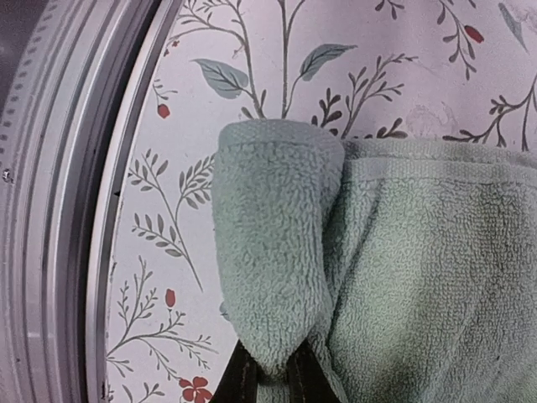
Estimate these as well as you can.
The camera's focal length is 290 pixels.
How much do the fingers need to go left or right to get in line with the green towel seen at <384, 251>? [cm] right by 4.0 cm
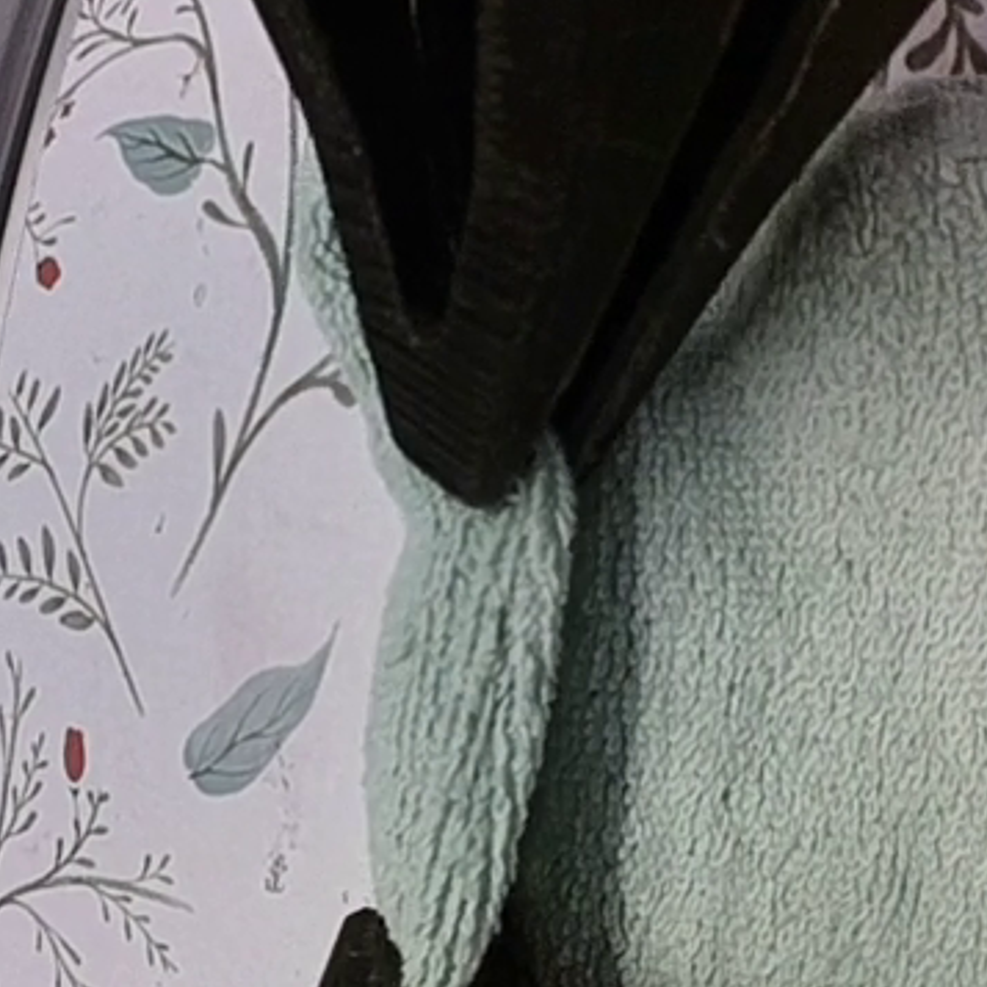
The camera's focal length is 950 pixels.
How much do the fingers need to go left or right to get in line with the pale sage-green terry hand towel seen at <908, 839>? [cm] right by 4.1 cm
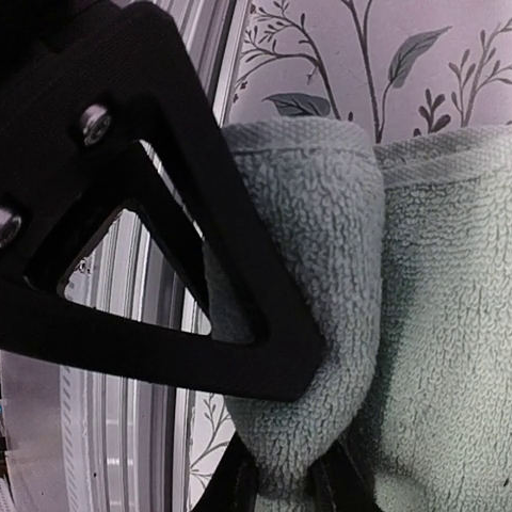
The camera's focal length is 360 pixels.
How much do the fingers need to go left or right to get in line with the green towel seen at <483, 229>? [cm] right by 4.8 cm
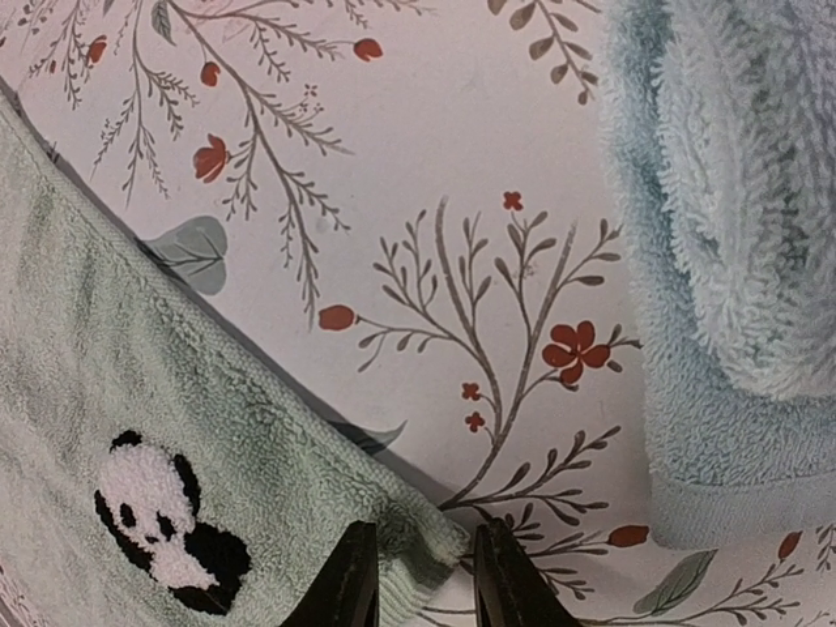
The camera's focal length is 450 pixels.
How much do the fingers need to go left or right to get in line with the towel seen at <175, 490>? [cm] left by 6.8 cm
